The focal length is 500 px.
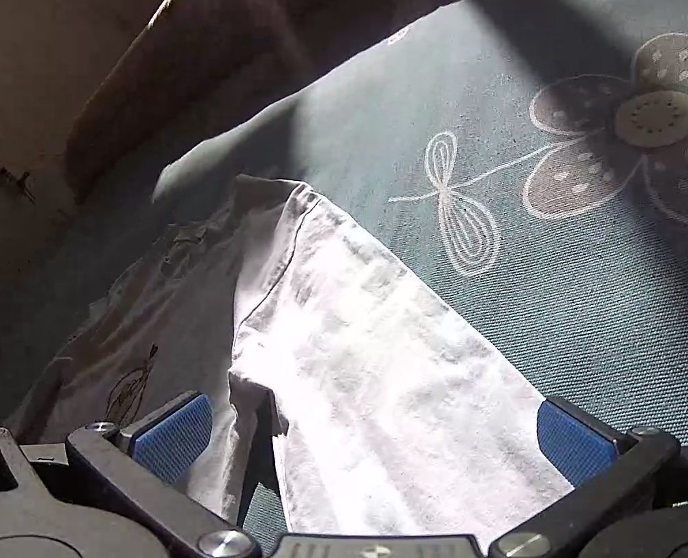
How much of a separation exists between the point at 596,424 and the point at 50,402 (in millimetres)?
712

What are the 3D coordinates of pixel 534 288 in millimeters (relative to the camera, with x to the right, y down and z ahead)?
(81, 4, 206)

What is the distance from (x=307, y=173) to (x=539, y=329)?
277 mm

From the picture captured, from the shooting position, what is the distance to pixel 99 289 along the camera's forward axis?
0.709m

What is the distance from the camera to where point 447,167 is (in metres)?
0.298

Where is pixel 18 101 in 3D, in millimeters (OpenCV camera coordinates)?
(-1550, -828, 1939)

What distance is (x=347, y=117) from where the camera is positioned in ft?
1.431

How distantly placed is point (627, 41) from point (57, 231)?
2.313 metres

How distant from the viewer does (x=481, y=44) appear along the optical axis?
35.4 centimetres

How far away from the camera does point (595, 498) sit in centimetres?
6.6

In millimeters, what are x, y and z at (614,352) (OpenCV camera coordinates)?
(96, 27, 163)

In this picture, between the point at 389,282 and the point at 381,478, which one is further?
the point at 389,282

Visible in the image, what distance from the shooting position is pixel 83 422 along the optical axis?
48.9 centimetres

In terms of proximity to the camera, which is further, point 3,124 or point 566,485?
point 3,124

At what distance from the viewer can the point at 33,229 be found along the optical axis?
6.430 ft

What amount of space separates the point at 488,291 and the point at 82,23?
2.816 meters

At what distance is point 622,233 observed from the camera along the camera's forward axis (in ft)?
0.620

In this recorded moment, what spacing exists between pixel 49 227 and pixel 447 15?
7.004 ft

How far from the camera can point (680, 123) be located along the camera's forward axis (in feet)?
0.634

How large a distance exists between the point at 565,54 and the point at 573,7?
6.1 cm

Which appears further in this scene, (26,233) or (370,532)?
(26,233)

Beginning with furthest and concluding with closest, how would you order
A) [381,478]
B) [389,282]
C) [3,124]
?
[3,124]
[389,282]
[381,478]

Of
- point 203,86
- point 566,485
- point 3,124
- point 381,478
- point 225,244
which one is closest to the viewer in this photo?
point 566,485
